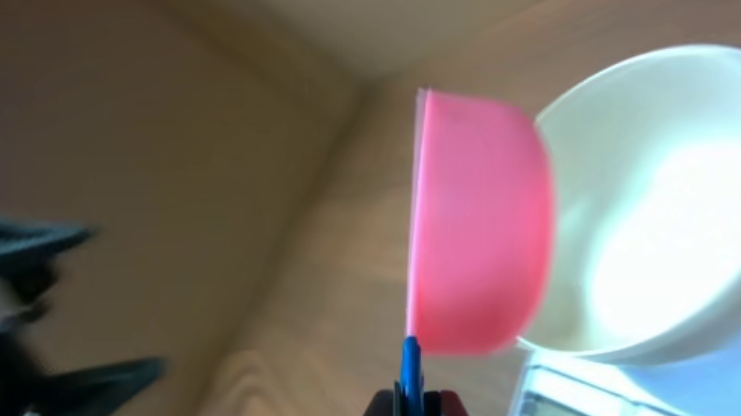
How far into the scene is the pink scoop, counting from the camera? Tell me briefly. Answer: Close to 10.8 cm.
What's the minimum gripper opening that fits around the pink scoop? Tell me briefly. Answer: 3.2 cm wide.
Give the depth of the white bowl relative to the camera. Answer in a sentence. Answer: The white bowl sits about 27.3 cm away.
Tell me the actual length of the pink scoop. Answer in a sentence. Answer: My estimate is 6.0 cm.
